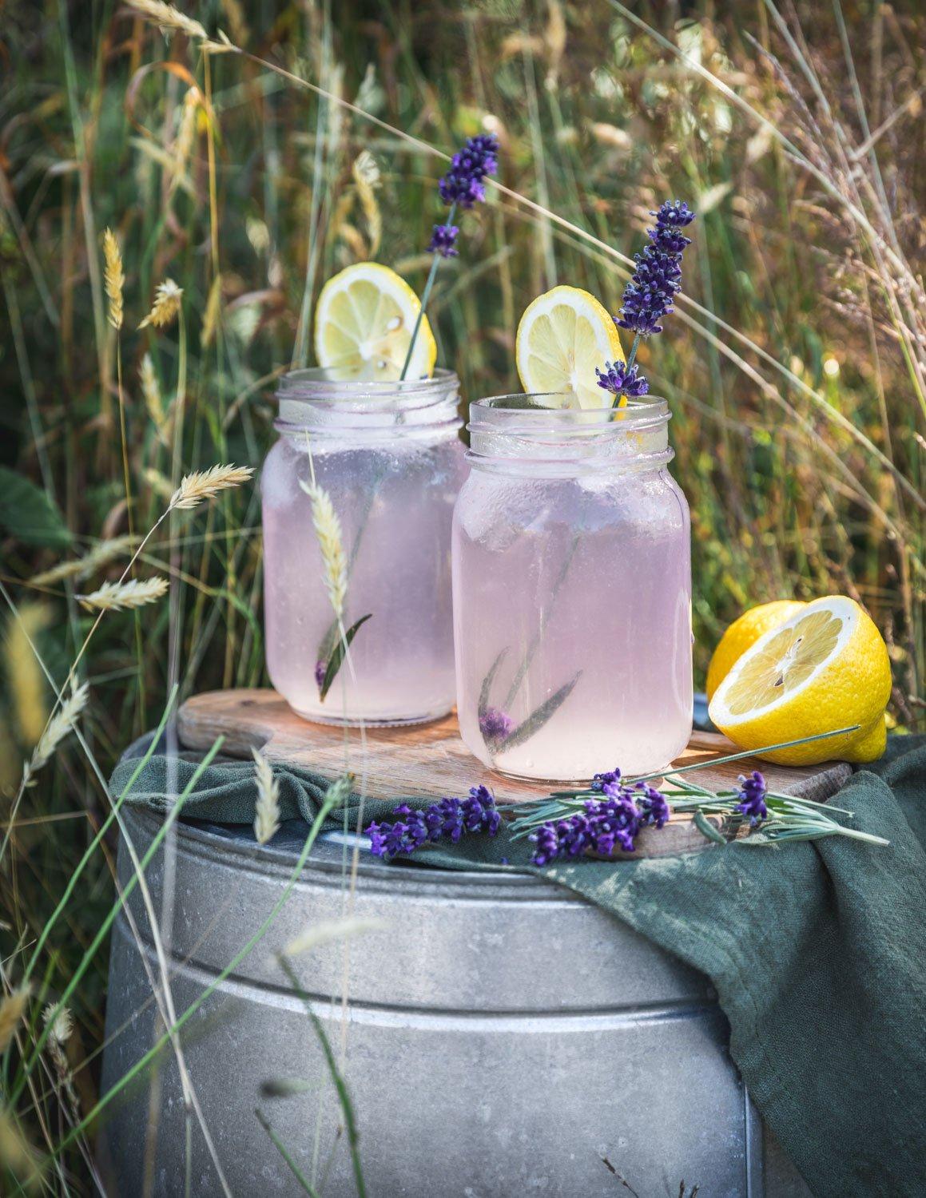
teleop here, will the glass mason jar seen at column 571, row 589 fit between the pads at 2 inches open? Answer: No
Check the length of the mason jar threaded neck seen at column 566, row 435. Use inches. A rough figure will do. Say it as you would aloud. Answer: Three inches
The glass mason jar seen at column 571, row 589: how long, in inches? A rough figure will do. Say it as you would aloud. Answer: Five inches
